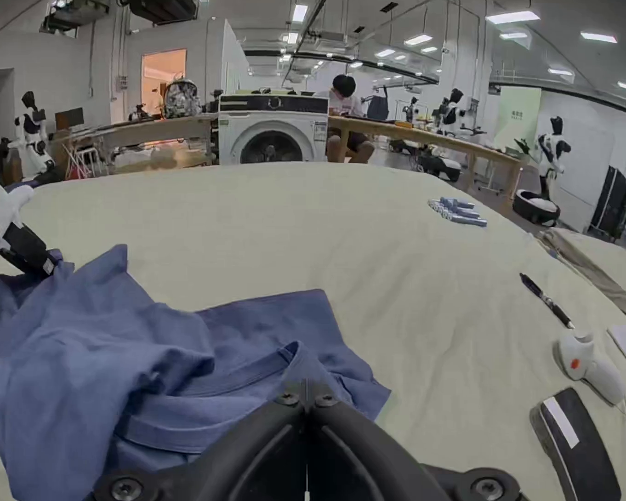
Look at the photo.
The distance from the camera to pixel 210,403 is 13.4cm.
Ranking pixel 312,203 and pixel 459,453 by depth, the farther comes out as pixel 312,203.
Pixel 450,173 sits 382.7cm from the camera.
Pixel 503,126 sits 383.4cm from the camera.
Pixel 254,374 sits 16.9cm from the camera.
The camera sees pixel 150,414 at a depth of 12.0cm.
